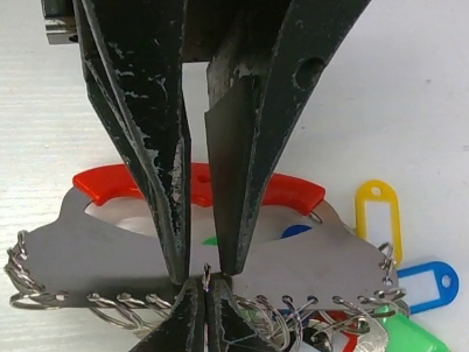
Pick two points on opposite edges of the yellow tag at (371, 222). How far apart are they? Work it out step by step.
Actual size ≈ 2.3 cm
Opposite edges: (356, 224), (399, 220)
Apparent size = √((399 − 356)² + (224 − 220)²) = 43 px
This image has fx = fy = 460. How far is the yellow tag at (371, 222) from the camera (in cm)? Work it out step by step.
Distance = focal length × actual size / apparent size = 460 × 2.3 / 43 = 24.6 cm
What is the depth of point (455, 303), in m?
0.222
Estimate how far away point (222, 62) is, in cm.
13.7
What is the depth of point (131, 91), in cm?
10.2
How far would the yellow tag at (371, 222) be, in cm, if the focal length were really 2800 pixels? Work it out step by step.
Distance = focal length × actual size / apparent size = 2800 × 2.3 / 43 = 149.8 cm
